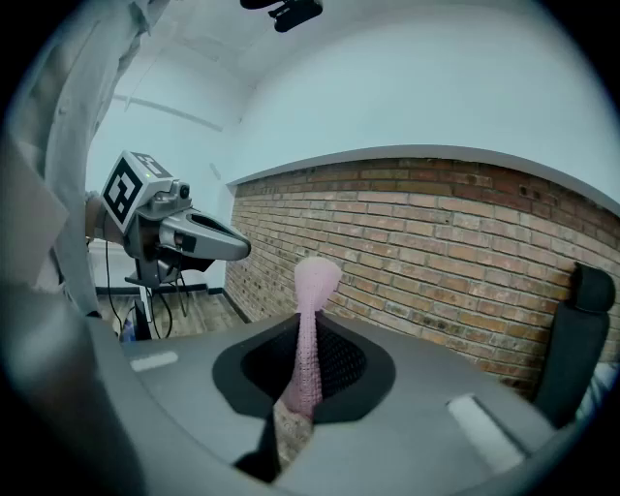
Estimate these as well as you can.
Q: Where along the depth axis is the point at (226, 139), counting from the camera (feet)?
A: About 4.9 feet.
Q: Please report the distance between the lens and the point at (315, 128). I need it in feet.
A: About 2.3 feet.
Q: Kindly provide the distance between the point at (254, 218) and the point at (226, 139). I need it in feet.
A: About 4.1 feet.
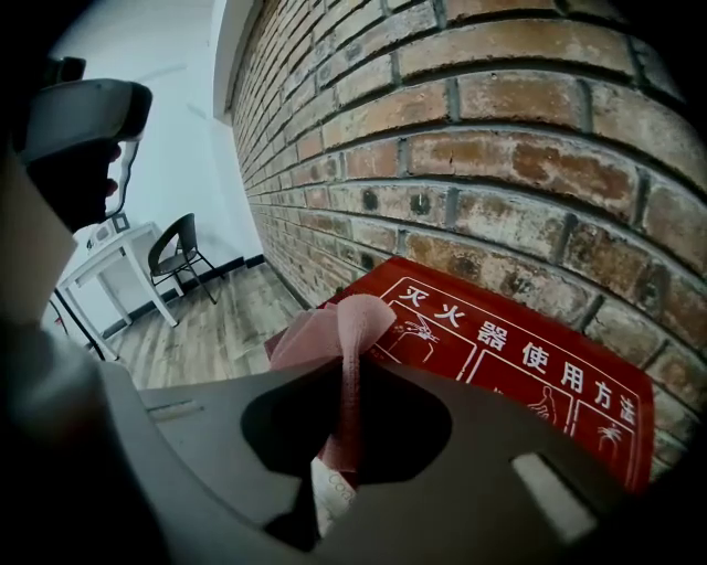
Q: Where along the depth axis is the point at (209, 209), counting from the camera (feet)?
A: About 3.8 feet.
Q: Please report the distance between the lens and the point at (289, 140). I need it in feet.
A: About 1.1 feet.
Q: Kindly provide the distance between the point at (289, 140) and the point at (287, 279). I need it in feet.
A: About 2.7 feet.
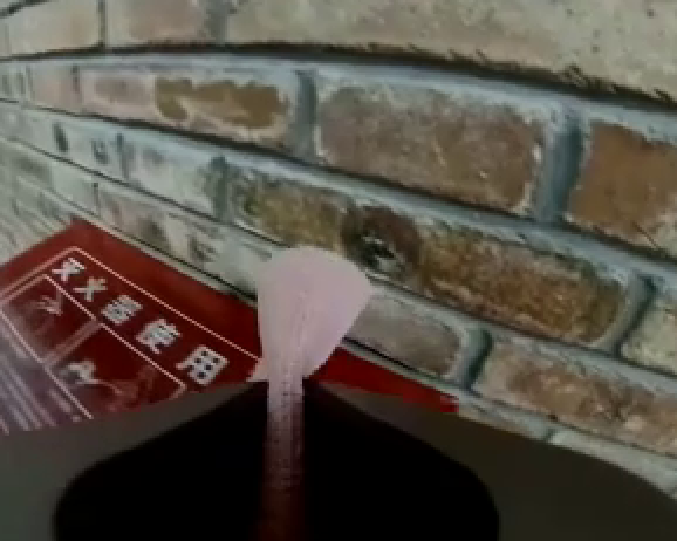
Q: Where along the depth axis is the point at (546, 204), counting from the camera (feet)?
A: About 0.5 feet.
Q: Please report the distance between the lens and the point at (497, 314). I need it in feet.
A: About 0.6 feet.
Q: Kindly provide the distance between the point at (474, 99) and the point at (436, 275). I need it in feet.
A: About 0.3 feet.
